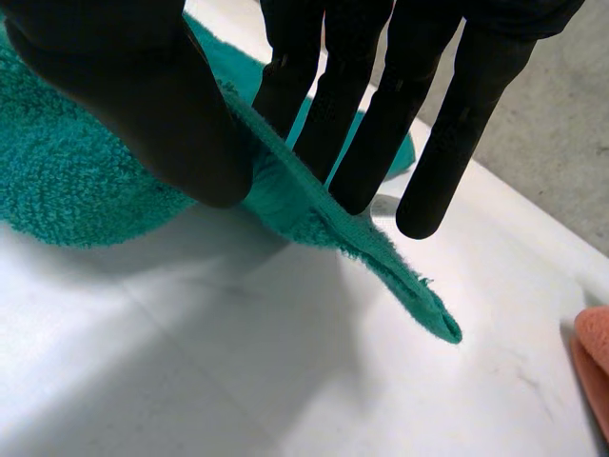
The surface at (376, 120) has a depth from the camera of 13 centimeters.
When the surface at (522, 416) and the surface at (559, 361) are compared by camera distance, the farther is the surface at (559, 361).
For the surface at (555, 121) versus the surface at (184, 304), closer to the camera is the surface at (184, 304).
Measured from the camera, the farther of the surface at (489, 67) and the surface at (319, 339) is the surface at (319, 339).
